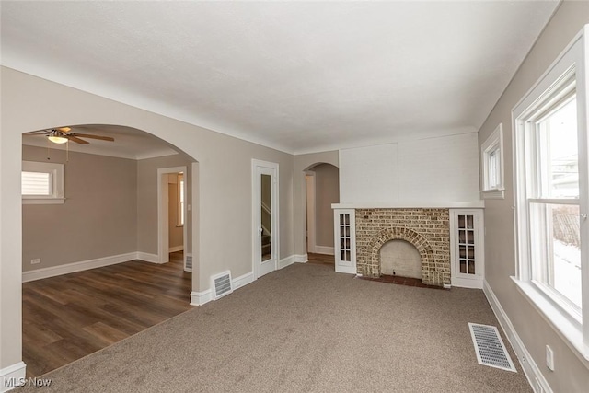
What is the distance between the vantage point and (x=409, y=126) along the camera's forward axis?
4160mm

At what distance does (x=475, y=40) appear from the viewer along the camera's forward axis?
75.0 inches

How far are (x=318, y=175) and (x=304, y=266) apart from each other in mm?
2566

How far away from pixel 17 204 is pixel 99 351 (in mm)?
1505

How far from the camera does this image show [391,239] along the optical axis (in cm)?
483

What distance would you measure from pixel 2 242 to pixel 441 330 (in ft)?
13.1

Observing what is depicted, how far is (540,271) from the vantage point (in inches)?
80.7

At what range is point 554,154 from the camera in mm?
1856

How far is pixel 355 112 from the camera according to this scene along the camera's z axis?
3.49 meters

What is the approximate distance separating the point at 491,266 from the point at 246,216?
3668 millimetres

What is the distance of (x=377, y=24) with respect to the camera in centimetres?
172

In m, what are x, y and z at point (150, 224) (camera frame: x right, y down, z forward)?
(-3.42, 0.66, 6.25)

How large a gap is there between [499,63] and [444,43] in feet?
2.26

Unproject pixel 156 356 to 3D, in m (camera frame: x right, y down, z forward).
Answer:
(-1.26, 1.46, 2.41)

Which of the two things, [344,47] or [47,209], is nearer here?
[344,47]

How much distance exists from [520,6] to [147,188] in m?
6.88

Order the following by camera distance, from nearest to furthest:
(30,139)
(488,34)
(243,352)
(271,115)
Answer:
(488,34)
(243,352)
(271,115)
(30,139)

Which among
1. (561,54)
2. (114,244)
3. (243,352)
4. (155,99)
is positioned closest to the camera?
(561,54)

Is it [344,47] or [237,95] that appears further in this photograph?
[237,95]

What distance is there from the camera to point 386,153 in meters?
4.94

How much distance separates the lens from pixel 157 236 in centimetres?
611

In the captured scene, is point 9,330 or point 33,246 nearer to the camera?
point 9,330

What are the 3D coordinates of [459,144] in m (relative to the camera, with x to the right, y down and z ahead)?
(2.73, -0.85, 4.35)
